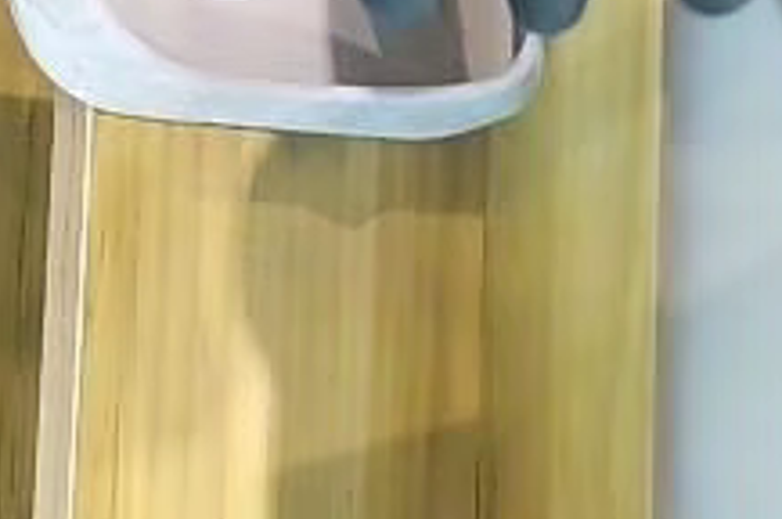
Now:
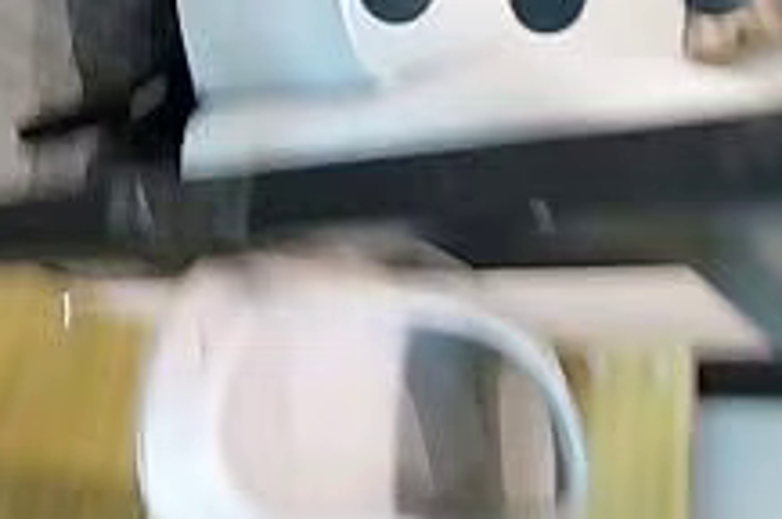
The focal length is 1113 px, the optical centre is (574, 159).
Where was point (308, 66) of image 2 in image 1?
out of view
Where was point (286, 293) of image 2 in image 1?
out of view
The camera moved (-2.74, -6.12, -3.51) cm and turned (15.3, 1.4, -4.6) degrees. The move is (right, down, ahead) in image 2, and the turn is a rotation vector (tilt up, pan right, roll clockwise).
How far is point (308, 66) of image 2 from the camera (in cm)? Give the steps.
Match in image 1: out of view, so can't triangulate
Estimated depth ~ 71.6 cm
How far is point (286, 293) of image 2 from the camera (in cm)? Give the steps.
Match in image 1: out of view, so can't triangulate
Estimated depth ~ 35.2 cm
